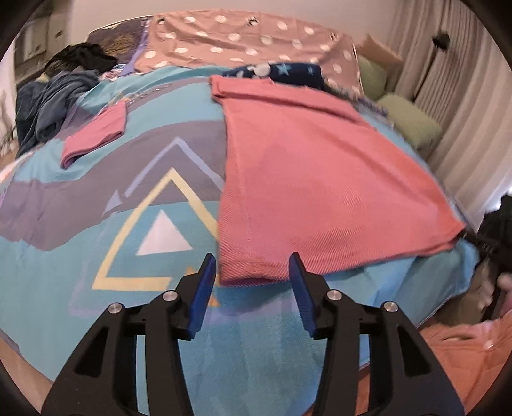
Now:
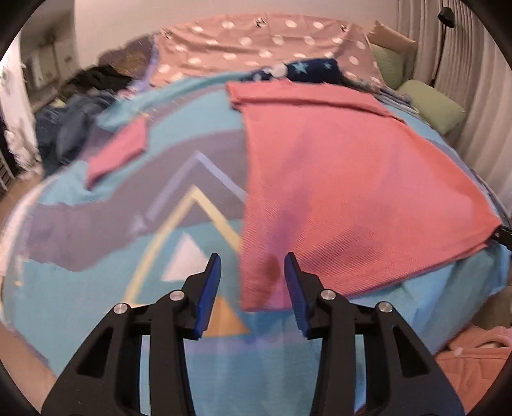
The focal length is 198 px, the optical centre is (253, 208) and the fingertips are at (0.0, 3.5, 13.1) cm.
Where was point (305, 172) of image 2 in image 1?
[280, 165]
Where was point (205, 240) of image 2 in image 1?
[180, 218]
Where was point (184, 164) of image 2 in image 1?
[163, 149]
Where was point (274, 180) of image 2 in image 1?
[251, 169]
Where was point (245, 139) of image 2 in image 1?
[224, 130]
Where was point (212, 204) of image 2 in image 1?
[188, 186]
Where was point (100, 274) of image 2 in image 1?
[73, 248]
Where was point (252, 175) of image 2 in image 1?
[229, 163]
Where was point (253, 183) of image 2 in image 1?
[230, 171]
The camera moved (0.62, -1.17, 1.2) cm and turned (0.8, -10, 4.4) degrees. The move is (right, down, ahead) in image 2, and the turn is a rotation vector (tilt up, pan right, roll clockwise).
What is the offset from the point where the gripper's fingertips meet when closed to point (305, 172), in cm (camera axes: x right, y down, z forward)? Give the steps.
In image 1: (280, 165)
Lens distortion: small
Corrected for the turn = (280, 165) rotated by (-0.8, 10, -4.4) degrees = (313, 163)
Parallax in y = 163 - 172 = -9 px, too small to triangulate
Depth: about 18.9 cm
Right of the camera: about 5.1 cm
Down from the camera: about -3.6 cm
Offset = (right, down, depth) - fingertips = (5.1, -3.6, 18.9) - (0.0, 3.5, 13.1) = (5.1, -7.1, 5.8) cm
Between the fingers? no
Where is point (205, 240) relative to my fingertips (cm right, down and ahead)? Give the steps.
In image 1: (180, 218)
Lens distortion: small
Corrected for the turn = (180, 218) rotated by (-0.8, 10, -4.4) degrees = (218, 224)
Parallax in y = 224 - 240 = -16 px
Pixels from centre = 224 - 208 = 16 px
Depth = (focal length * move down - pixels from centre * move ahead) / parallax = (198 * (-1.17) - 16 * 1.2) / (-16) = (-231.66 - 19.2) / (-16) = -250.86 / (-16) = 15.7 cm
Right of the camera: about -4.0 cm
Down from the camera: about 2.6 cm
Offset = (right, down, depth) - fingertips = (-4.0, 2.6, 15.7) - (0.0, 3.5, 13.1) = (-4.0, -0.9, 2.6) cm
Between the fingers? no
